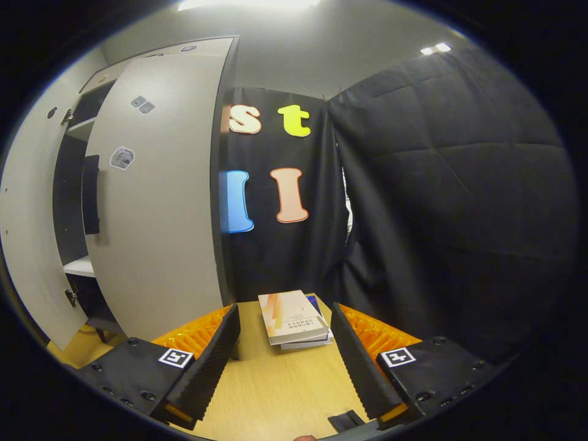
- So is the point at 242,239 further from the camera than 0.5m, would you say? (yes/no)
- yes
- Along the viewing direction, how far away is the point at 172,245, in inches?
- I'd estimate 11.5in.
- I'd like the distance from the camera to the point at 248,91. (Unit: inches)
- I'd say 34.3in.
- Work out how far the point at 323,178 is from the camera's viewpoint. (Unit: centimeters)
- 99.7cm from the camera.
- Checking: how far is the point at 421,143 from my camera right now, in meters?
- Its depth is about 0.571m.
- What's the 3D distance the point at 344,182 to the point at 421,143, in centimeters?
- Roughly 50.8cm in a straight line.
